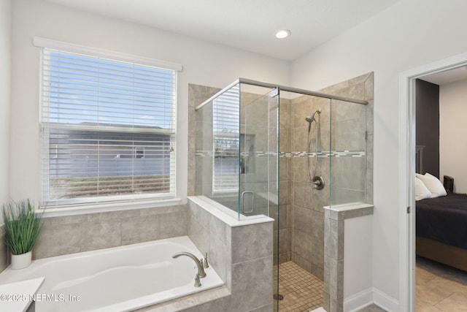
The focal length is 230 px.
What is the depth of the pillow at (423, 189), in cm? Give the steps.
Endpoints: (416, 177), (416, 200)
True size ≈ 35.5 cm
Size in the image = 200 - 177 = 23 px
Depth = focal length * true size / size in the image = 230 * 35.5 / 23 = 355.0 cm
